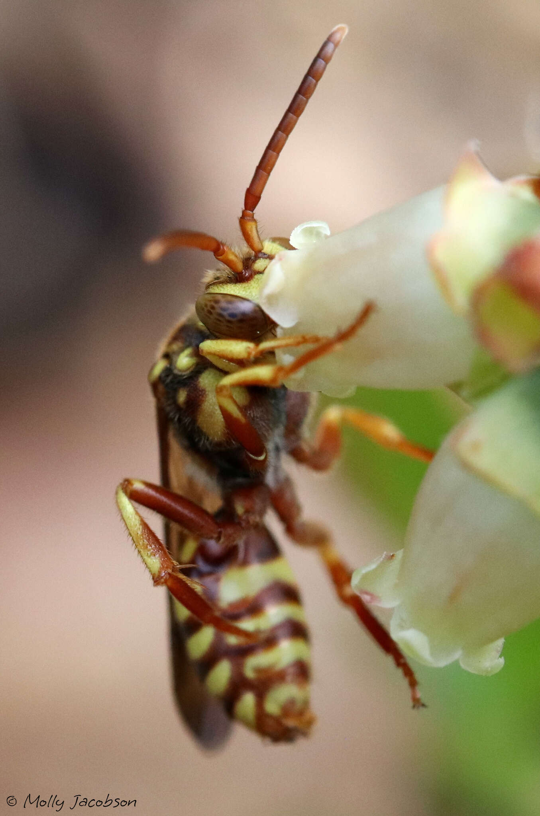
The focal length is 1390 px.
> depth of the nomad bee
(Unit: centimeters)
Measured from the camera, the nomad bee is 2.9 cm away.
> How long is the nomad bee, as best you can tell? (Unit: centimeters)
Taking its longest dimension, the nomad bee measures about 1.5 cm.
